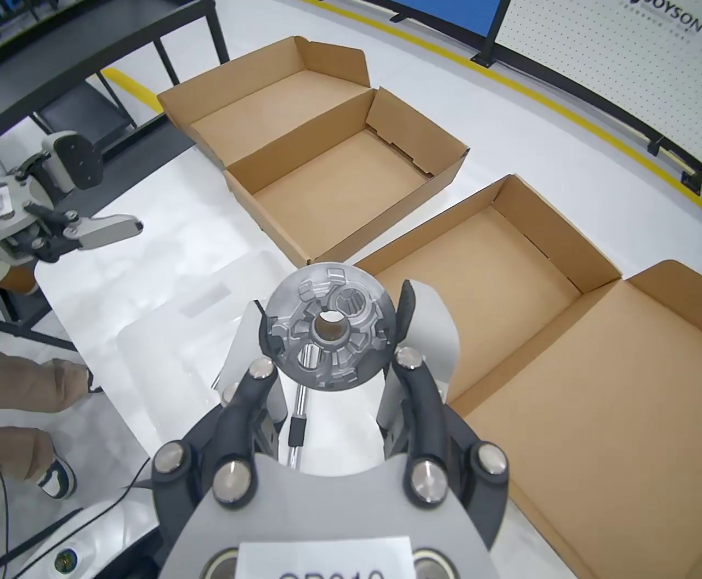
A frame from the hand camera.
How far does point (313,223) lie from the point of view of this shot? Around 43 cm.
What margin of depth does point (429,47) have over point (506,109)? Around 23 cm.
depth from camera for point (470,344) Around 35 cm.
